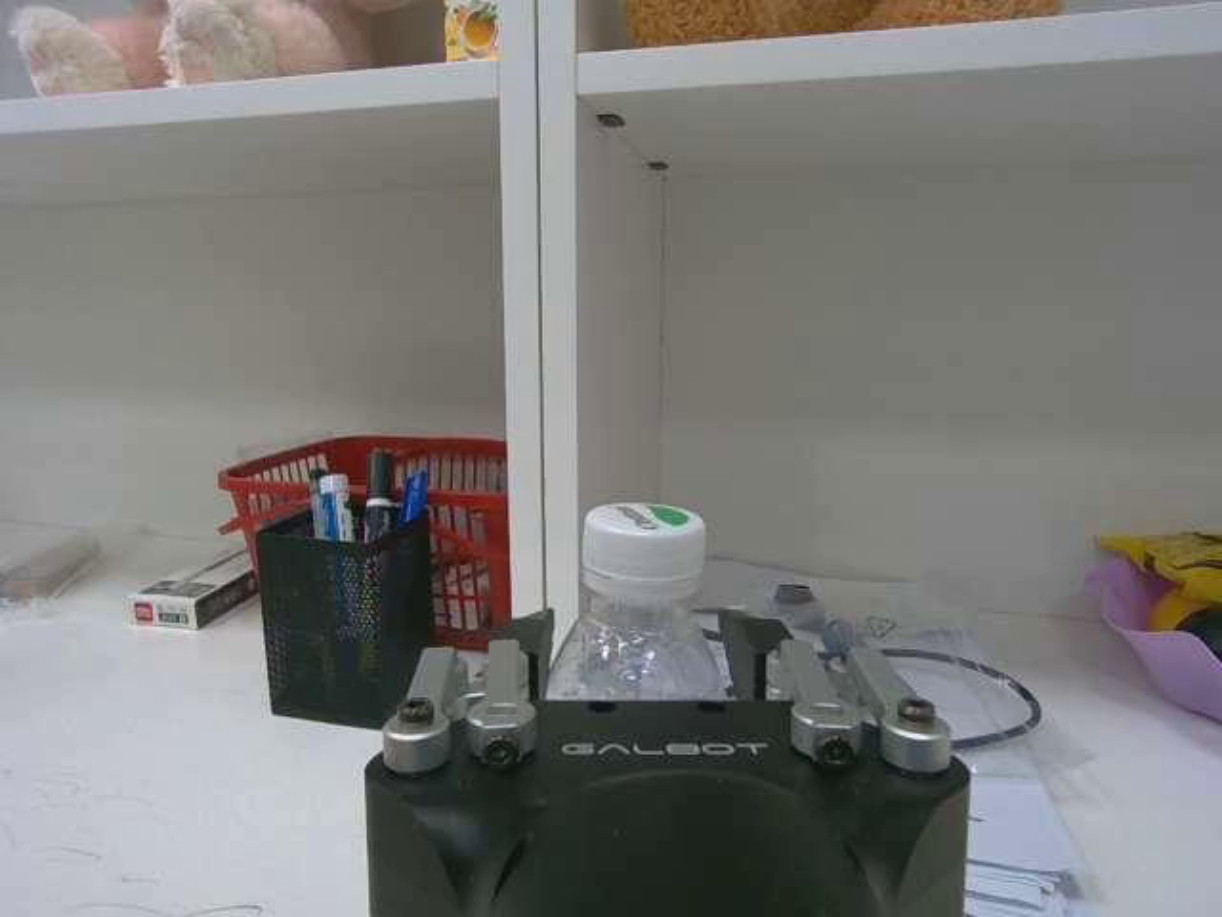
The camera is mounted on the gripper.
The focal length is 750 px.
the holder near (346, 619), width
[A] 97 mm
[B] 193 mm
A
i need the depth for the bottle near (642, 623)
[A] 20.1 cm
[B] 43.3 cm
A
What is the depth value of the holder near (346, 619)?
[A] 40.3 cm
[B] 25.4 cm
A
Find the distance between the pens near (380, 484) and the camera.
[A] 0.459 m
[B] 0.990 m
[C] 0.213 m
A
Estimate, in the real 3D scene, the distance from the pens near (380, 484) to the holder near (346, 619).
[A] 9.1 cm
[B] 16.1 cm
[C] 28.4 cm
A
